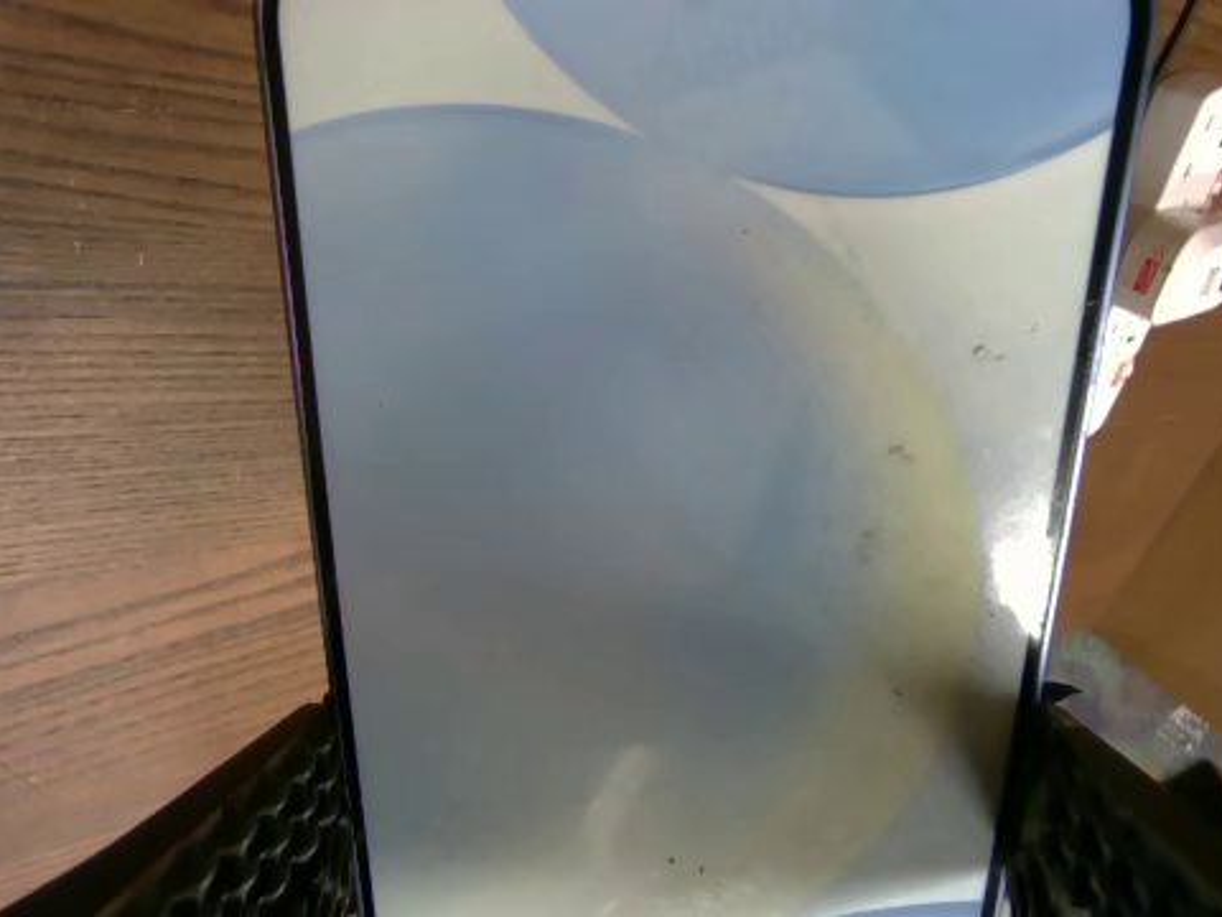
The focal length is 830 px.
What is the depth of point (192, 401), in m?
0.226
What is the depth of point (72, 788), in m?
0.277
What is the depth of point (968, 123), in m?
0.069
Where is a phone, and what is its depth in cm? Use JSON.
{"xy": [703, 233], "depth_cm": 7.2}
